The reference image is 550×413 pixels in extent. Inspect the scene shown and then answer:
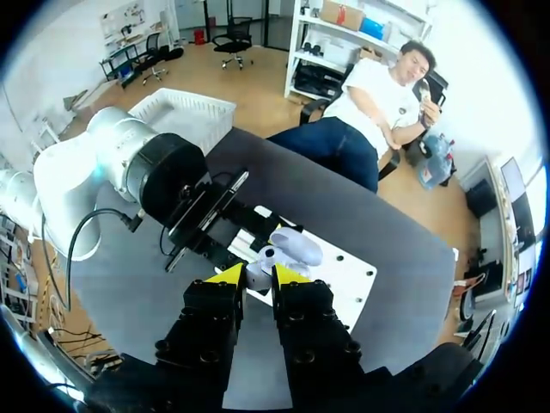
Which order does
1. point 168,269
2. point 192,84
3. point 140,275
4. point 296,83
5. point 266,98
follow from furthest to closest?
point 192,84 → point 266,98 → point 296,83 → point 140,275 → point 168,269

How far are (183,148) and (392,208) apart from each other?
1.593 feet

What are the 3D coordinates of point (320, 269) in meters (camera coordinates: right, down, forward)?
(0.107, 0.132, 0.319)

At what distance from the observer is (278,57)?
254.4 cm

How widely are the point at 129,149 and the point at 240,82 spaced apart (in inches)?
93.41

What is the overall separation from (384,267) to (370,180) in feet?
1.723

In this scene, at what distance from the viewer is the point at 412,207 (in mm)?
1282

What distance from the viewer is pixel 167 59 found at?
255.8 cm

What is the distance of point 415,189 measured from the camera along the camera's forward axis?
1.374m

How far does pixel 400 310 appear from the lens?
0.903 ft

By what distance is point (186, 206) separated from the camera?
161mm

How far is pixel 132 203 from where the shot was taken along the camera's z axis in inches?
14.33

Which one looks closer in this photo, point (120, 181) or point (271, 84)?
point (120, 181)

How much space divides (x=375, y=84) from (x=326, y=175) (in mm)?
722

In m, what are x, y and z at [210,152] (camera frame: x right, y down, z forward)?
(-0.141, -0.123, 0.443)

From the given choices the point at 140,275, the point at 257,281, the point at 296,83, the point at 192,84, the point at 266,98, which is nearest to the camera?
the point at 257,281

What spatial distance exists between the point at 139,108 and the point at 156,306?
575 mm

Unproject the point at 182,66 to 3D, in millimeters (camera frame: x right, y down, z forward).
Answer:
(-1471, -2396, 2354)

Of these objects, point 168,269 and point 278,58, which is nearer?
point 168,269

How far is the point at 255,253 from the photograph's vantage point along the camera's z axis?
1.077ft

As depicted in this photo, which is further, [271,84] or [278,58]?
[278,58]

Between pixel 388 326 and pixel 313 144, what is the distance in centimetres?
78.1

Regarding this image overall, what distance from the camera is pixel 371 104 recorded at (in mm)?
705
